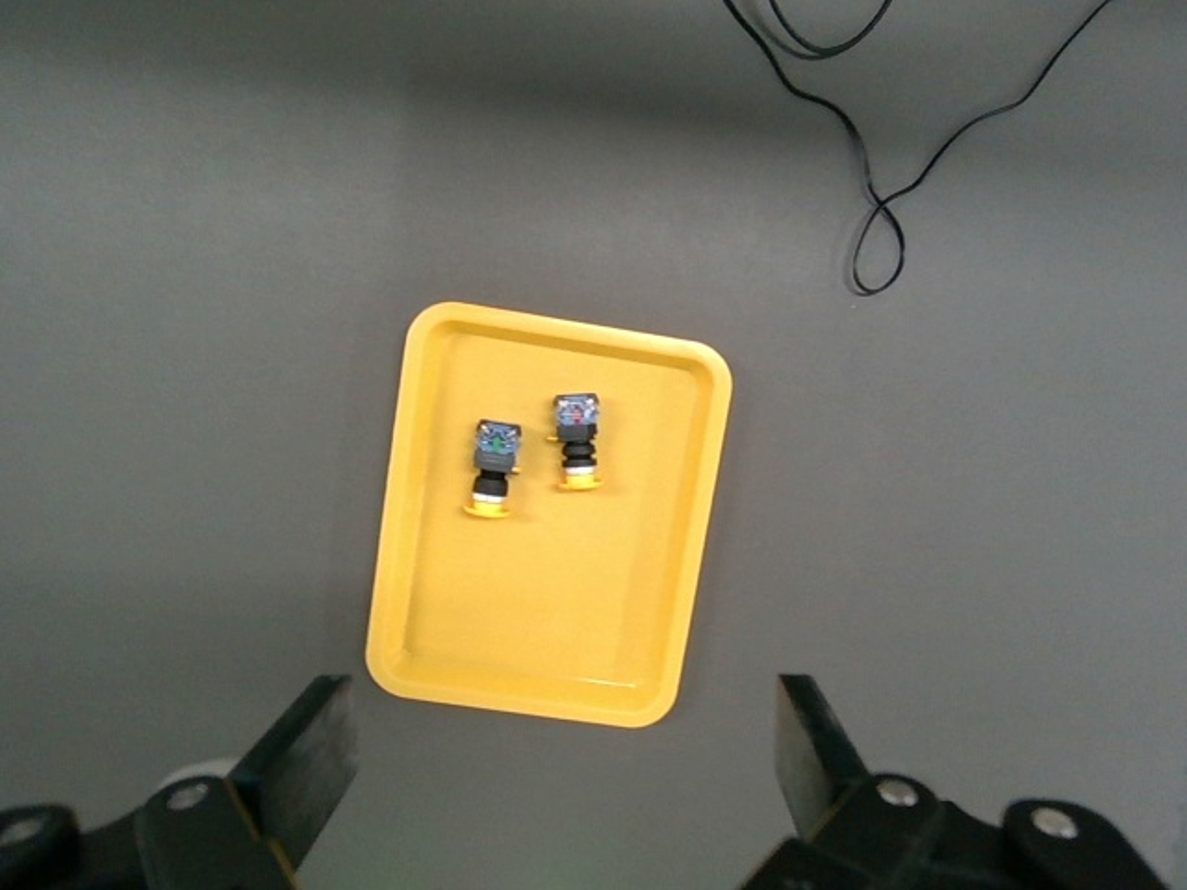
Quick check: width of the yellow tray in cm? Answer: 26.7cm
